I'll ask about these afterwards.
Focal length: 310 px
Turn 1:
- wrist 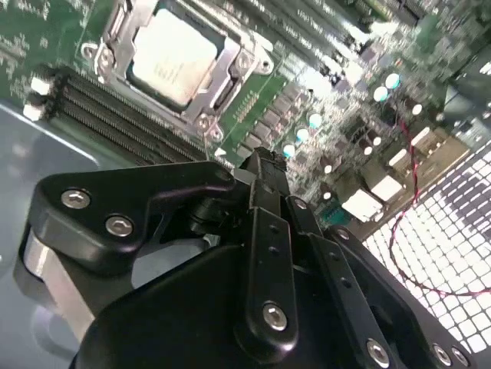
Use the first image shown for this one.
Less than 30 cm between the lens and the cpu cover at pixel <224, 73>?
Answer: yes
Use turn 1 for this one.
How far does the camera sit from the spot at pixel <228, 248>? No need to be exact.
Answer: It's 9 cm away.
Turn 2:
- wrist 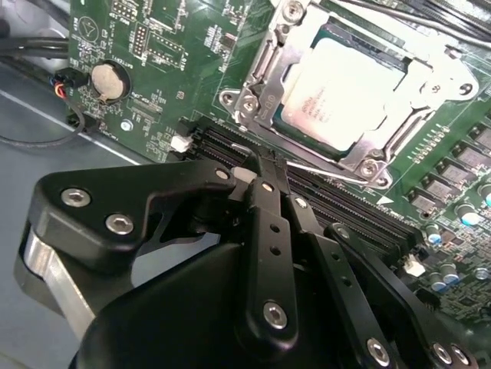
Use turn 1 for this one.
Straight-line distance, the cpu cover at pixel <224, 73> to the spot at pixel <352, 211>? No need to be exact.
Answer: About 12 cm, straight-line.
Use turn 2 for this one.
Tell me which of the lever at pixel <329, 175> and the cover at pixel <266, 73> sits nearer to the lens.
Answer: The cover sits closer.
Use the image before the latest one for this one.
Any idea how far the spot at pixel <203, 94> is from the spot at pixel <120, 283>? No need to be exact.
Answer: Roughly 14 cm.
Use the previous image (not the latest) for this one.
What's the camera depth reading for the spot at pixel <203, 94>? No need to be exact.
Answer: Estimated at 19 cm.
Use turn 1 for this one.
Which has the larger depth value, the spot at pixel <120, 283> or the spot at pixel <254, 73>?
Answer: My answer is the spot at pixel <254, 73>.
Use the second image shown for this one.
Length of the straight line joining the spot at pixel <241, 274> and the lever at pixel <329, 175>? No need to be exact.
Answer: The distance is about 11 cm.
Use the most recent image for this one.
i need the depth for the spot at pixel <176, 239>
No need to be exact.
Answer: 10 cm or so.
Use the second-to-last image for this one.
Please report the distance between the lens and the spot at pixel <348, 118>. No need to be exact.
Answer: It's about 20 cm away.
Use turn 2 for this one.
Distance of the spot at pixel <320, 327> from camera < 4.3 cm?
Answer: no
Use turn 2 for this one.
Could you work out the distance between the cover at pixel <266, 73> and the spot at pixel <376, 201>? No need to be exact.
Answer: It's about 9 cm.
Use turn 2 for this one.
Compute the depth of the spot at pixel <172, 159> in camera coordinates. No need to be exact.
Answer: Looks like 17 cm.
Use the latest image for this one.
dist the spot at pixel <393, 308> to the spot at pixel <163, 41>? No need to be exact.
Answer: Around 15 cm, point to point.
